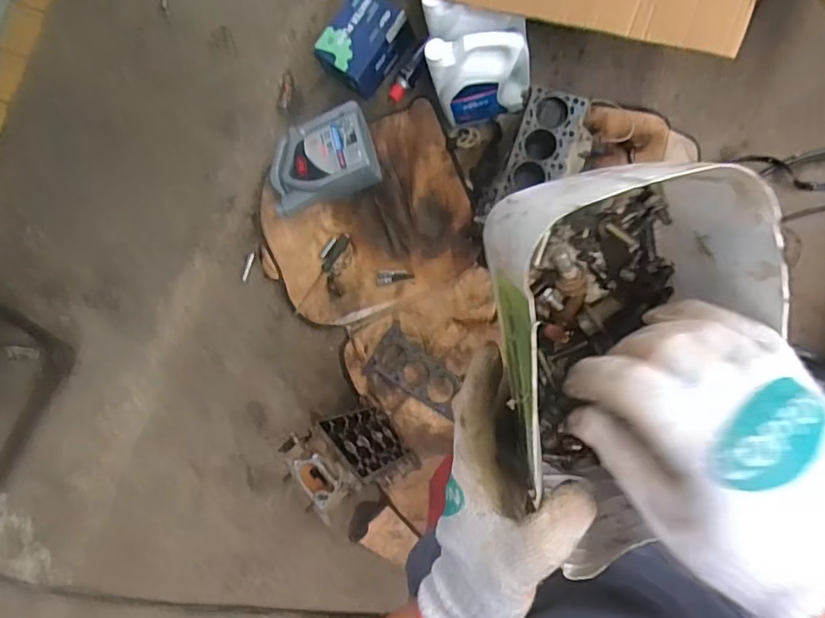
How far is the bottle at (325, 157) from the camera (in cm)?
141.6
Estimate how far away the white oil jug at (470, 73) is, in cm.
129.0
